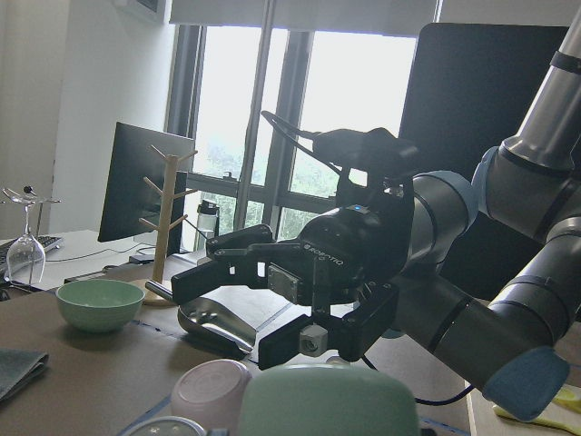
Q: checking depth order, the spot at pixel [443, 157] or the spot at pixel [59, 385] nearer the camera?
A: spot at pixel [59, 385]
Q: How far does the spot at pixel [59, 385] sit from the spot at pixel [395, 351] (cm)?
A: 56.1
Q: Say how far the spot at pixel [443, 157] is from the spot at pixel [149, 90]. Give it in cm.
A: 194.2
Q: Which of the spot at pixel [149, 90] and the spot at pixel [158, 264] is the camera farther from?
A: spot at pixel [149, 90]
